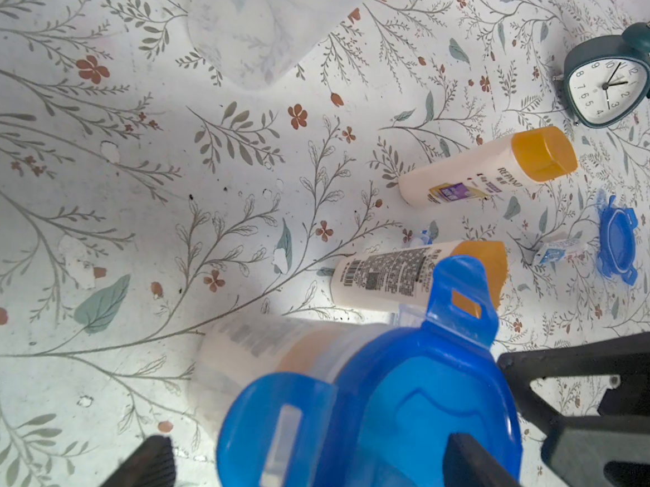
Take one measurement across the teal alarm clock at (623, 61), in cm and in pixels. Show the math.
Real size ≈ 8.0 cm
Edges: (608, 35), (644, 98)
Apparent size = √((644 − 608)² + (98 − 35)²) = 73 px
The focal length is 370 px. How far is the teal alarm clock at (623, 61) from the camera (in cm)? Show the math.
Distance from the camera = focal length × real size / apparent size = 370 × 8.0 / 73 = 40.5 cm
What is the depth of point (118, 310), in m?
0.198
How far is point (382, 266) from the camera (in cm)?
22.8
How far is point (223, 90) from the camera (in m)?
0.236
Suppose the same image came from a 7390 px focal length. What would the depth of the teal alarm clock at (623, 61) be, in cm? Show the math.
Distance from the camera = focal length × real size / apparent size = 7390 × 8.0 / 73 = 809.9 cm
